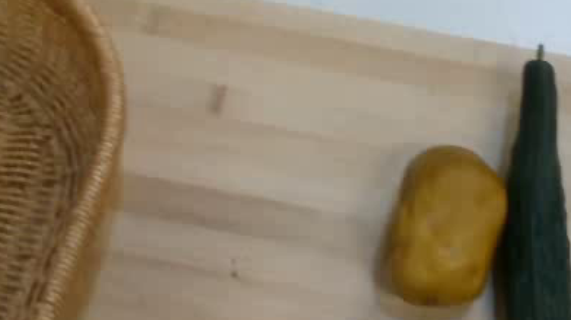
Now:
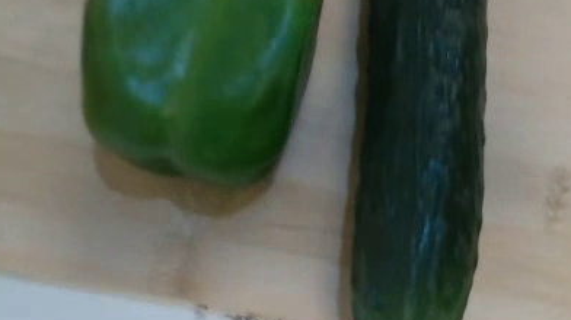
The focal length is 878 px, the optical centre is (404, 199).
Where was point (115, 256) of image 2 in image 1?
out of view
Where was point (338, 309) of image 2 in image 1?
out of view
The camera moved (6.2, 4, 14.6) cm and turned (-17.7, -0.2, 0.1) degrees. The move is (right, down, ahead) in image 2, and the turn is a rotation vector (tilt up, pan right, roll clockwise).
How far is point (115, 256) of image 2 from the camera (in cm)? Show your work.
In image 1: out of view, so can't triangulate
Depth ≈ 28.6 cm
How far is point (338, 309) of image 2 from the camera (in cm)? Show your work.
In image 1: out of view, so can't triangulate
Depth ≈ 28.7 cm
